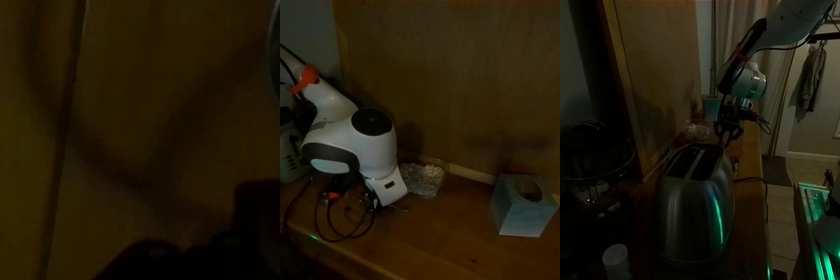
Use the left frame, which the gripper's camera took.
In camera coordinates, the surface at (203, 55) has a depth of 6 inches.
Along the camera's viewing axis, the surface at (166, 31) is 6 inches out.
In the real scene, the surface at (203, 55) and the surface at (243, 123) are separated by 1 inch, point to point.
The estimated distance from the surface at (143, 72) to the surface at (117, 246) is 2 inches.
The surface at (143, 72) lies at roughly 6 inches from the camera.
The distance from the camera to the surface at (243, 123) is 6 inches.
